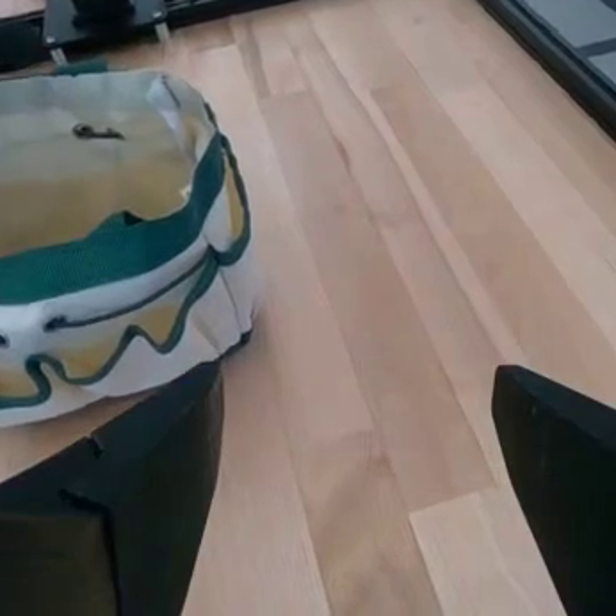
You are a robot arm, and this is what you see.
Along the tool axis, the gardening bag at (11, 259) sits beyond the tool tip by 12.7 cm.
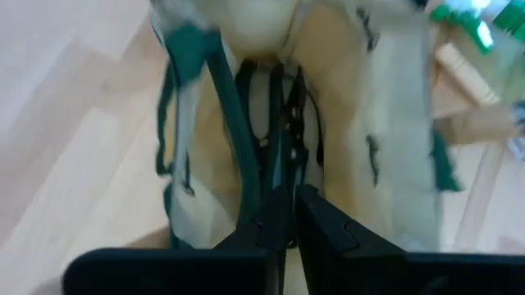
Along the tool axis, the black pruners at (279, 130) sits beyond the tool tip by 14.9 cm.
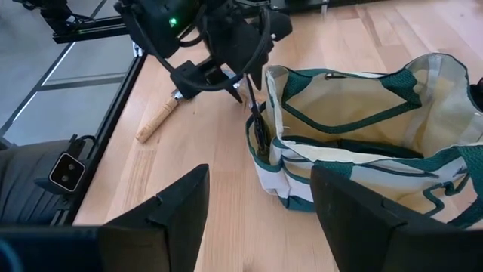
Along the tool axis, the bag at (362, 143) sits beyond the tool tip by 18.5 cm.
